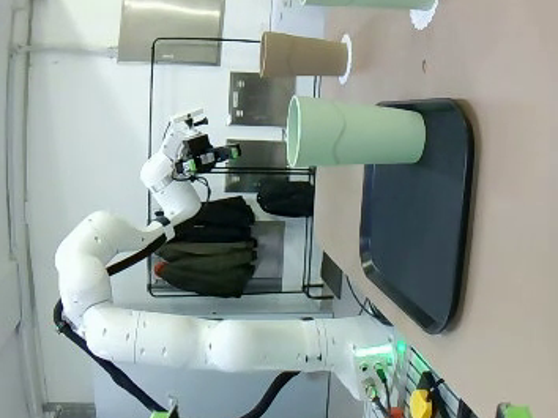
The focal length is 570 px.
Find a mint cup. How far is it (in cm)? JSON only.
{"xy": [330, 133], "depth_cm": 63.4}
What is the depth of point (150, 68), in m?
4.056
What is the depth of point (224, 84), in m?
4.215
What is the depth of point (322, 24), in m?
4.088
